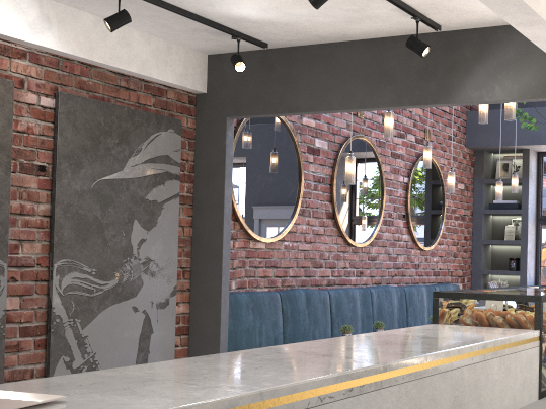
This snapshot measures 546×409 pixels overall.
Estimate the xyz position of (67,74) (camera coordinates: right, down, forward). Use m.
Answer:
(-1.33, -0.85, 6.05)

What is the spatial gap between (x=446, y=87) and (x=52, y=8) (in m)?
2.58

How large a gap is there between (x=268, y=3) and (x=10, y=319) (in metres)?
2.49

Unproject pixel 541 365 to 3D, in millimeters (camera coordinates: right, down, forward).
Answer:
(1162, 701, 3787)

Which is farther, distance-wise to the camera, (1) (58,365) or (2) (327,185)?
(2) (327,185)

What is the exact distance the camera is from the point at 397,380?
101 inches

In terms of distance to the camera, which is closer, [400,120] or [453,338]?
[453,338]

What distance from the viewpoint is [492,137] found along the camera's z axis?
1197 cm

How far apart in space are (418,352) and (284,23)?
3.72 metres

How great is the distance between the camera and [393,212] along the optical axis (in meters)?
10.2

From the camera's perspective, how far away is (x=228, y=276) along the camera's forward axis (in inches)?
276

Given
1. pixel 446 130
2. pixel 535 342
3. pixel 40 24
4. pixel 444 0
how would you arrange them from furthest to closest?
pixel 446 130, pixel 40 24, pixel 444 0, pixel 535 342

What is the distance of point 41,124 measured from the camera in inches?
231

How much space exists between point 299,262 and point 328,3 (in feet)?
11.2

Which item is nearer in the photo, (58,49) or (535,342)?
(535,342)

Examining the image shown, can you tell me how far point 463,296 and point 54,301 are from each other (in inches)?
115

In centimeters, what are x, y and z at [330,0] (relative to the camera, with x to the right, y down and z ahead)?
(35, -124, 548)

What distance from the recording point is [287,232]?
821cm

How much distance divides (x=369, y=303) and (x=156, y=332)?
10.5ft

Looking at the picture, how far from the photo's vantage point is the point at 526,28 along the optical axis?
15.6 feet

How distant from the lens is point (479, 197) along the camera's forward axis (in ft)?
40.6

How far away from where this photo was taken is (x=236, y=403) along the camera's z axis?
1887 millimetres

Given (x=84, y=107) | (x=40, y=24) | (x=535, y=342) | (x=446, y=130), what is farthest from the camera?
(x=446, y=130)
